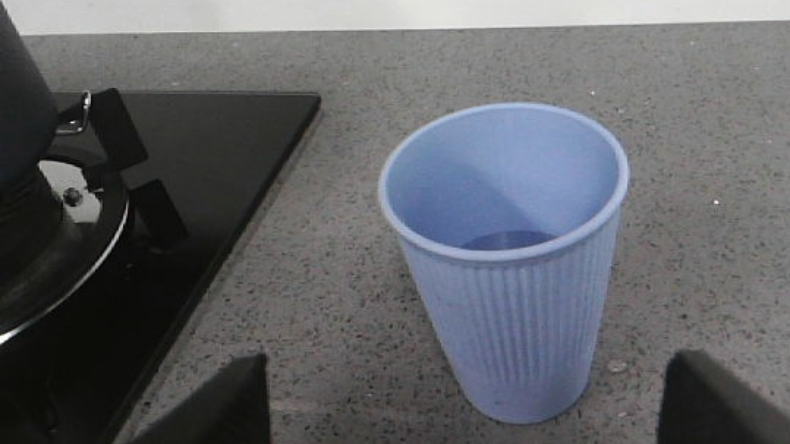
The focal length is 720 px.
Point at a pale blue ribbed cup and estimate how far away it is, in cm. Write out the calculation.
Position in the image: (503, 195)
Edge pixels: (462, 390), (519, 103)
Span in pixels = √((519 - 462)² + (390 - 103)²) = 293 px
True span ≈ 11.4 cm
Depth = focal length × true span / span in pixels = 720 × 11.4 / 293 = 28.0 cm
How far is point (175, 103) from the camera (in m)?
0.50
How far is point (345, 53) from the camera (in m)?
0.54
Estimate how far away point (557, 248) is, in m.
0.21
